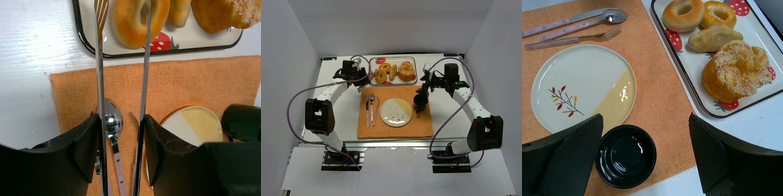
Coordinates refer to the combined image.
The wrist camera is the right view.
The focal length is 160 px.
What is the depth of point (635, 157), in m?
0.30
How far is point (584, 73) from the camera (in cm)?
34.1
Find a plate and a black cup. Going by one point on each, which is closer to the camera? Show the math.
Plate: pixel (579, 85), depth ≈ 33.1 cm
Black cup: pixel (626, 161), depth ≈ 29.5 cm
Depths: 29.5 < 33.1
Closer: black cup
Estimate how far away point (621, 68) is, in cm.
35.1
